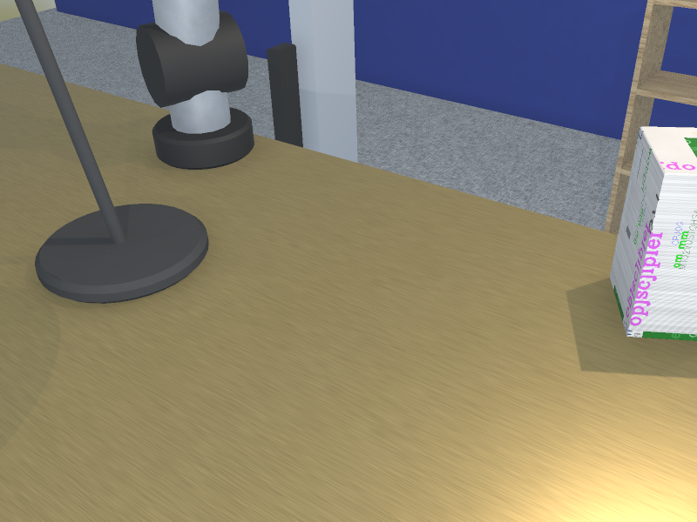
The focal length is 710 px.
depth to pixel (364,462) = 439 mm
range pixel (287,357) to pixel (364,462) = 115 mm
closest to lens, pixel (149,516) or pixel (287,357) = pixel (149,516)
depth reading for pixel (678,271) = 495 mm
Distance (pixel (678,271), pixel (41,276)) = 501 mm
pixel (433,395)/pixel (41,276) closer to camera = pixel (433,395)
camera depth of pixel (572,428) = 457 mm
